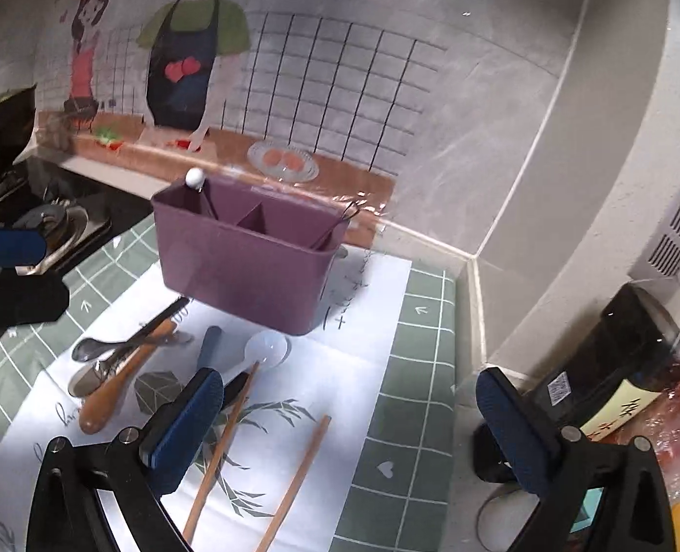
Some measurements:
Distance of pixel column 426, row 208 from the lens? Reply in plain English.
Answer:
The camera is 15.6 inches from pixel column 426, row 208.
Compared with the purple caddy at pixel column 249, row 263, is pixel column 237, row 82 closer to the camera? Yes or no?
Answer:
No
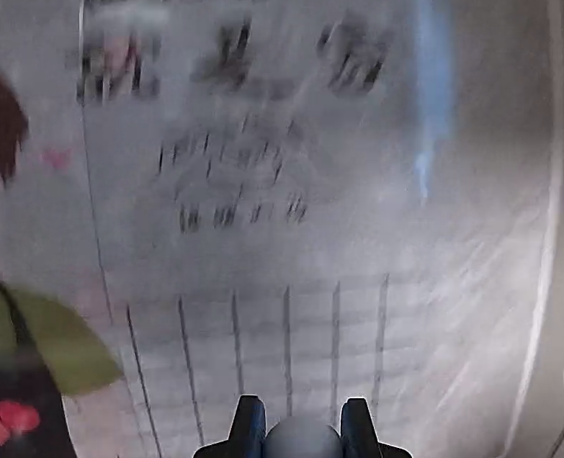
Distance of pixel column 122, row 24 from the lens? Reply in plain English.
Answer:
The camera is 10.7 inches from pixel column 122, row 24.
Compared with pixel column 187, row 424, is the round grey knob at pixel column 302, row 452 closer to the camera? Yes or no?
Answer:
Yes
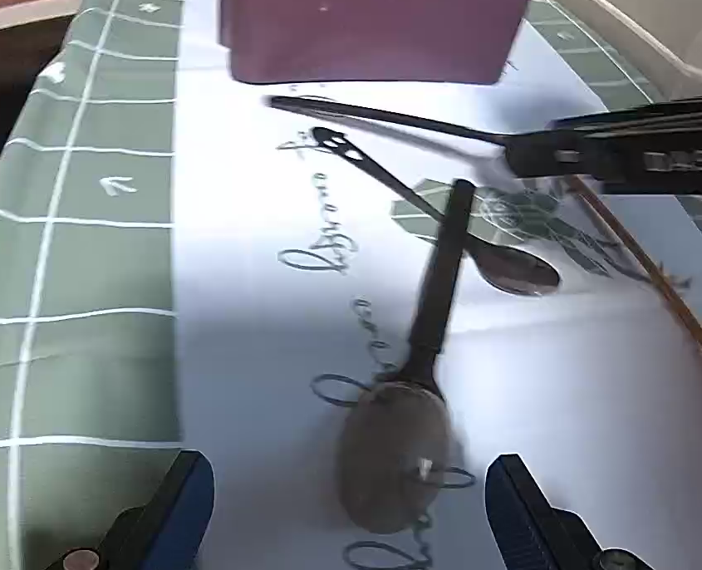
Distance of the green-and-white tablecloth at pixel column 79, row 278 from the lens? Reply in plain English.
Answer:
The camera is 6.3 inches from the green-and-white tablecloth at pixel column 79, row 278.
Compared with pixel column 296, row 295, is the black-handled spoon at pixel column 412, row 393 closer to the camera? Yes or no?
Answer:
Yes
